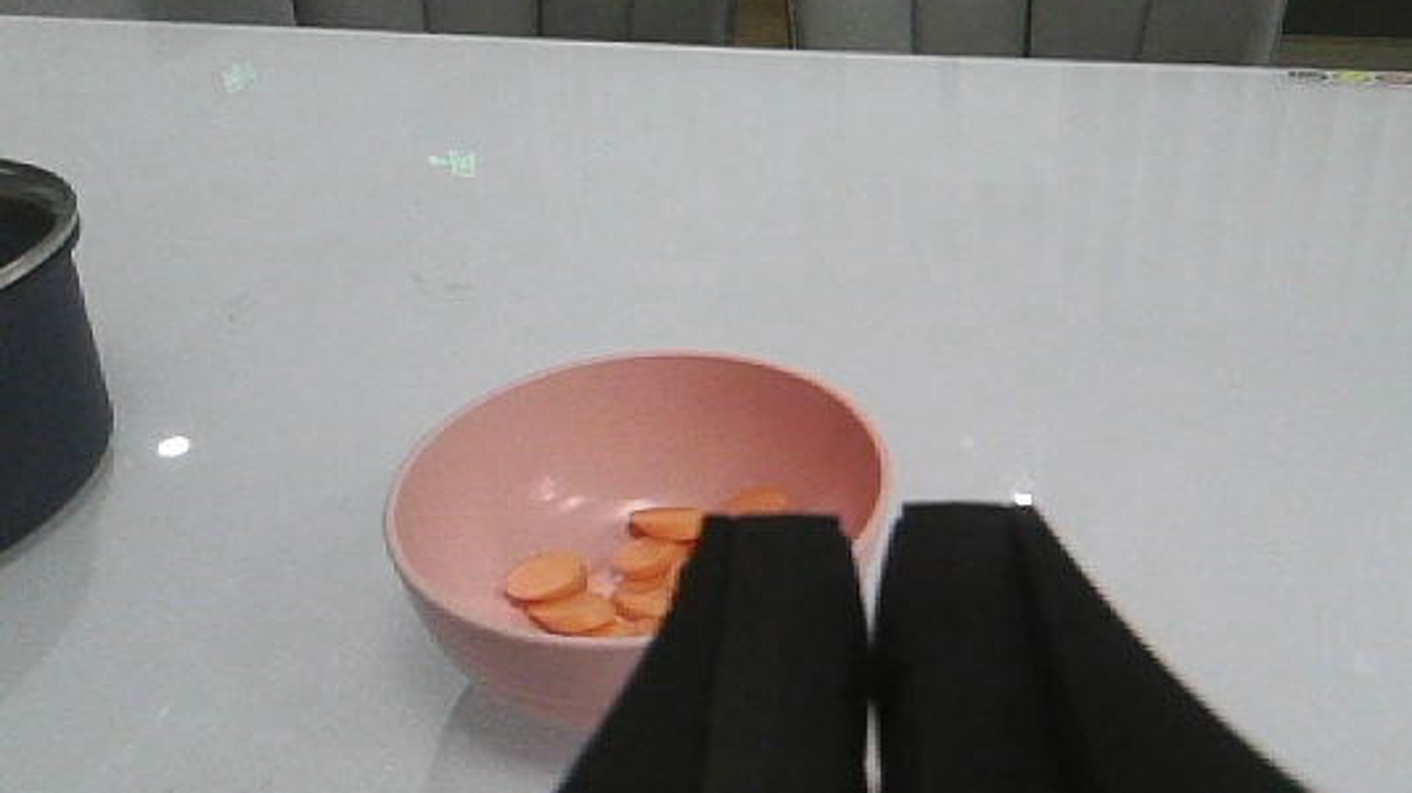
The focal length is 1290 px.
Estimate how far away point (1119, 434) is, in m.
0.48
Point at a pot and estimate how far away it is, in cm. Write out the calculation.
Pixel: (56, 408)
Opposite edges: (56, 175), (56, 511)
Span in the image = 511 − 175 = 336 px
Actual span ≈ 11.2 cm
Distance = focal length × actual span / span in the image = 1290 × 11.2 / 336 = 43.0 cm
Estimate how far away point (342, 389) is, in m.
0.51
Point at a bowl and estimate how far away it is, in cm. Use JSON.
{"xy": [543, 466], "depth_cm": 41.1}
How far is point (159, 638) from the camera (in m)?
0.38
